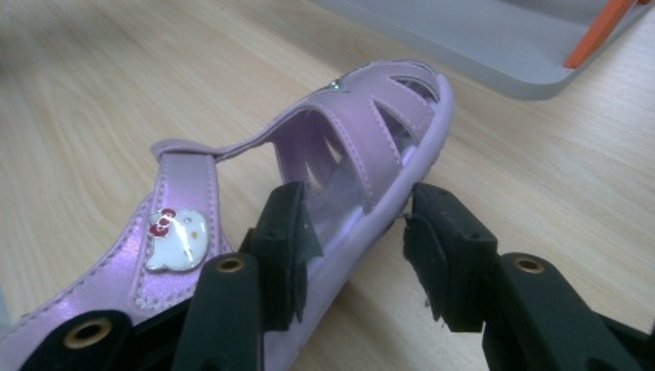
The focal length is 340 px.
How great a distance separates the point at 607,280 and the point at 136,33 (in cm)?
35.8

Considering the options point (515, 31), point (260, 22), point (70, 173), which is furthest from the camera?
point (260, 22)

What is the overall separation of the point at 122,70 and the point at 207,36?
0.231 ft

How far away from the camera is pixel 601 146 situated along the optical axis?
0.176 metres

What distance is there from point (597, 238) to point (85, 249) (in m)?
0.235

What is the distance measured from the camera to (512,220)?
155mm

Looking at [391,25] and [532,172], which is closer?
[532,172]

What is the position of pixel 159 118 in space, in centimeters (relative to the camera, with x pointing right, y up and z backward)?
(-10.8, 4.3, -21.6)

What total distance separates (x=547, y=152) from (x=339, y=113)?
0.138 m

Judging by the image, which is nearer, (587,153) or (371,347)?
(371,347)

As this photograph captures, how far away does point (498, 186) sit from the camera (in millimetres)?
166

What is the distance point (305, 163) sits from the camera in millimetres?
138

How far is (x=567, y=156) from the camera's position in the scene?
173 mm

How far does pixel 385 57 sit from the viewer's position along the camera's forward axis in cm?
23.8

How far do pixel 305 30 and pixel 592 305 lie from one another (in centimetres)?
25.2

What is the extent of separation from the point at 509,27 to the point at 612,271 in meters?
0.177

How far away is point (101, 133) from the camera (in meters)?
0.210

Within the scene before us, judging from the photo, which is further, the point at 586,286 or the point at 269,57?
the point at 269,57

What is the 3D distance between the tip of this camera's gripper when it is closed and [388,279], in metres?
0.048

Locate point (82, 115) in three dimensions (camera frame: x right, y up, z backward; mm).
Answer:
(-163, 47, -223)

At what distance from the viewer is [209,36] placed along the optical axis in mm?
275

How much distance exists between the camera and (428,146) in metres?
0.107

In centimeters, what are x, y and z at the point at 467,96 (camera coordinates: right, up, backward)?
(8.7, 5.5, -20.7)

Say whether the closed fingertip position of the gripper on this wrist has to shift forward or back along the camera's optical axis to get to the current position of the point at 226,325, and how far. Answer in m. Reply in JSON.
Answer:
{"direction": "back", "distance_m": 0.060}

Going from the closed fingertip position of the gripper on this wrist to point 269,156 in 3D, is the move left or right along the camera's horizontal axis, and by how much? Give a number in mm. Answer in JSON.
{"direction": "left", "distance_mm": 41}

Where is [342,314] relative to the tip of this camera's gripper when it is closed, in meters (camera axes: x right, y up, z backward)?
(-0.003, -0.045, -0.022)

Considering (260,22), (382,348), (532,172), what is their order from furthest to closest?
(260,22) → (532,172) → (382,348)
